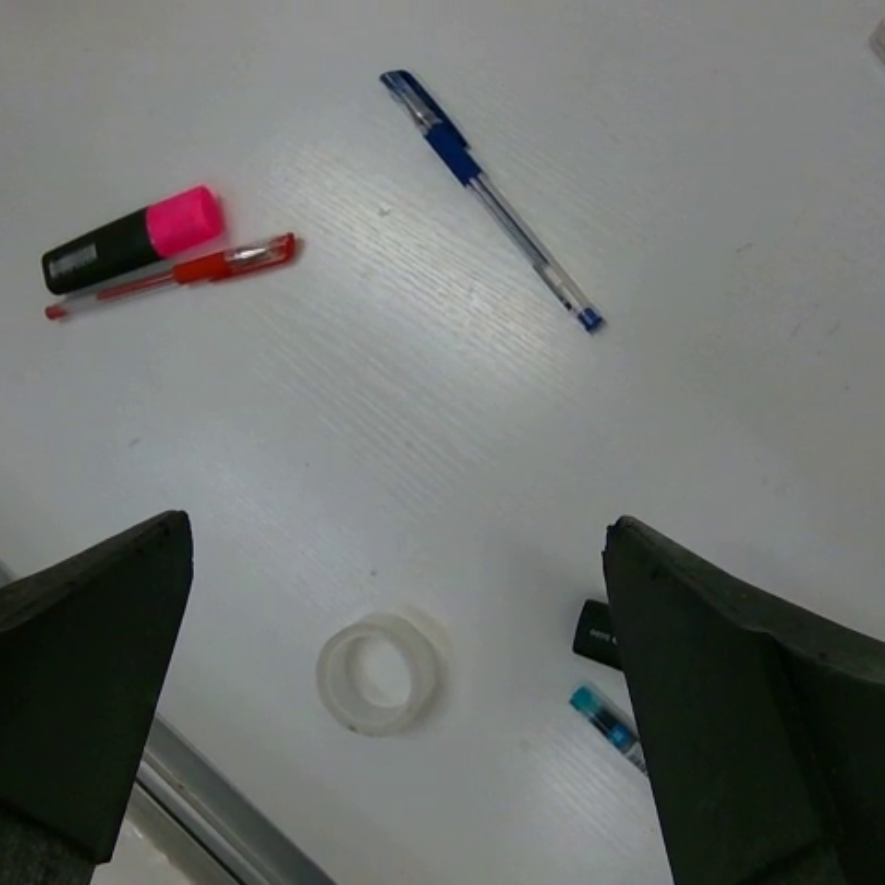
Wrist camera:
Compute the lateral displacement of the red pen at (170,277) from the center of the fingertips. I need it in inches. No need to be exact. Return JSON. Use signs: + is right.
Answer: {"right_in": -5}
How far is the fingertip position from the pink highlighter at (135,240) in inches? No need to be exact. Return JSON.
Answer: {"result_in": 11}
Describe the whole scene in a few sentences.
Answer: A white tabletop with a faint grain holds a few scattered stationery items, including a blue pen, a red pen beside a pink and black highlighter, and a whitish ring that looks like a roll of tape. Two dark gripper fingers reach in from the lower left and lower right, with the right one partly hiding a black object and a small item with a teal end. A metallic strip runs along the lower left.
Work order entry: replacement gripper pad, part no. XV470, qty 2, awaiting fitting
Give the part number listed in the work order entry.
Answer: The part number is XV470.
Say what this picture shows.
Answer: It shows a view from above of pens, a highlighter and a few other small items on a white surface, with two dark gripper fingers at the lower edges.
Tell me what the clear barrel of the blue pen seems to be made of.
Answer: It seems to be made of transparent plastic.
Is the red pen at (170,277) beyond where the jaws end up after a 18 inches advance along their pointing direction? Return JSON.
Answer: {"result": false}
